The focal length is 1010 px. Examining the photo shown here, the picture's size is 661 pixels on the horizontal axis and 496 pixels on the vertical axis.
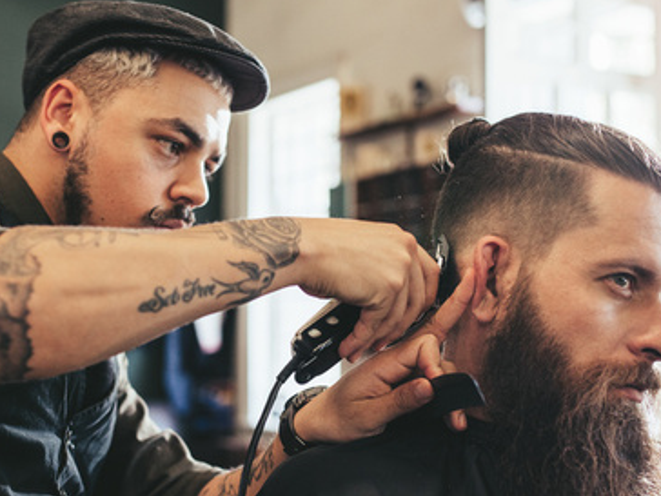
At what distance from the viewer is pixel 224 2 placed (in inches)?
302

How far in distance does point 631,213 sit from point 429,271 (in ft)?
1.24

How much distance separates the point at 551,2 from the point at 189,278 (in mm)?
3667

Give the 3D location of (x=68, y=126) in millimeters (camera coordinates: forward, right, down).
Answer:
(1562, -408, -189)

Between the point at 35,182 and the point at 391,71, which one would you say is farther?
the point at 391,71

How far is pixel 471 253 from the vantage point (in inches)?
60.9

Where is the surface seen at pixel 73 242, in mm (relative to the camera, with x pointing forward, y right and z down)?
(1029, -265, -6)

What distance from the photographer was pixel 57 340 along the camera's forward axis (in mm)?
988

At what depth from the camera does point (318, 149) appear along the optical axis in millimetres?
6805

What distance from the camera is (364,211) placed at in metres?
5.77

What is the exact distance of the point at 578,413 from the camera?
1.46 metres

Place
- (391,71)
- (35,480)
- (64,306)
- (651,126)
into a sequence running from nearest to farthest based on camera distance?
(64,306), (35,480), (651,126), (391,71)

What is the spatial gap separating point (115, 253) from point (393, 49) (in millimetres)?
4913

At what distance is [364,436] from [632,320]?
16.7 inches

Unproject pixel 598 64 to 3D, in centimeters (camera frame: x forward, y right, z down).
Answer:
(447, 116, -79)

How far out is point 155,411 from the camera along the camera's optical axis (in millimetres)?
6826

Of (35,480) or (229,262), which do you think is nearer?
(229,262)

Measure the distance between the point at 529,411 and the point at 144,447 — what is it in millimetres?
709

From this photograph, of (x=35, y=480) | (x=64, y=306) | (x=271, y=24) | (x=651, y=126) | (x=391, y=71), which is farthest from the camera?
(x=271, y=24)

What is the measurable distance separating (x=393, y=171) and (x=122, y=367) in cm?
378

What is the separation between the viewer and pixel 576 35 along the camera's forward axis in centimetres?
414

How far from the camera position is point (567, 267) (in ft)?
4.85

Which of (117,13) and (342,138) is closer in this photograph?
(117,13)
